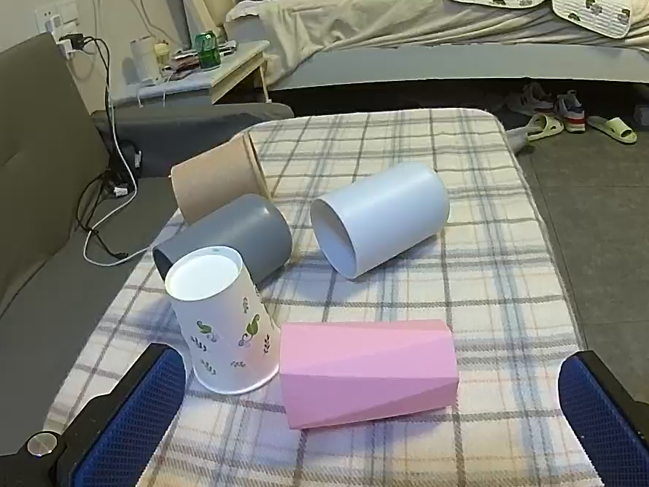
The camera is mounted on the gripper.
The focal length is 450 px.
Pick the nearer of the pink faceted cup near (367, 372) and the white cup near (378, 215). The pink faceted cup.
Pick the nearer of the plaid-covered table near (447, 459) and the tan cup near (214, 178). The plaid-covered table.
Roughly how long would you say the white cup near (378, 215) is? [cm] Approximately 11.9 cm.
